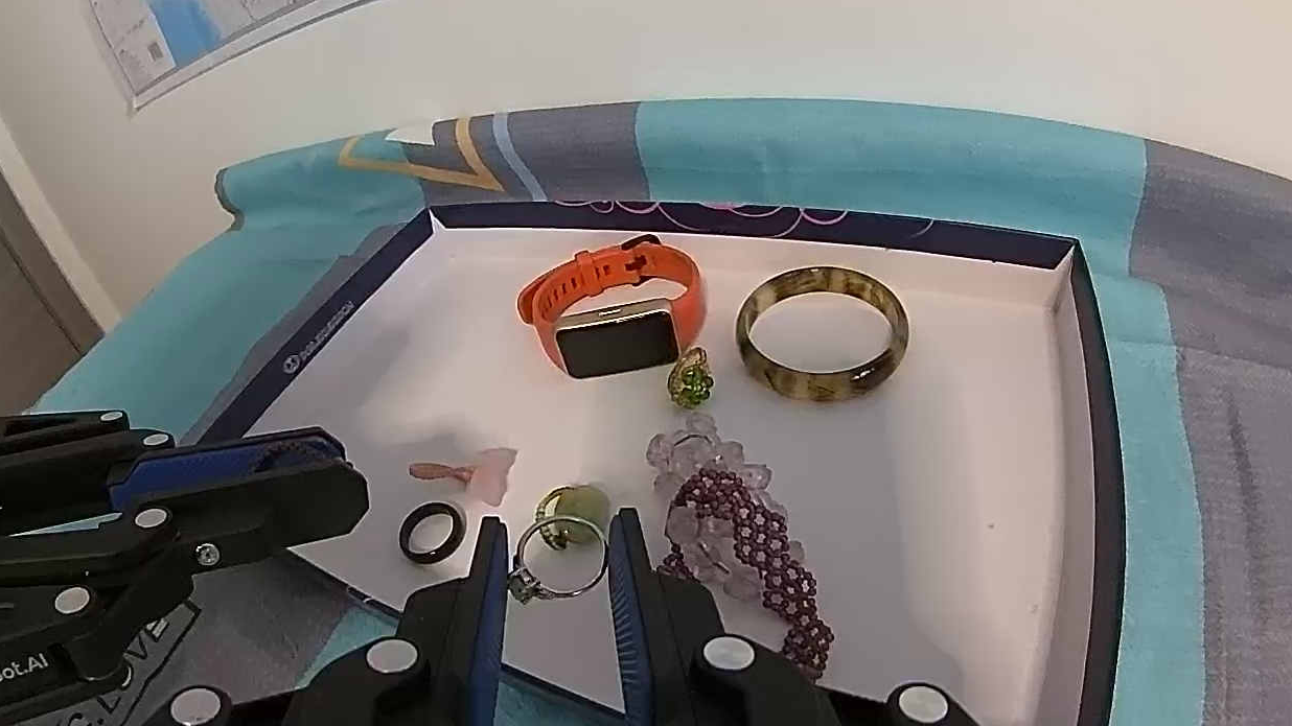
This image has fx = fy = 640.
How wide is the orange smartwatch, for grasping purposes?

6.1 centimetres.

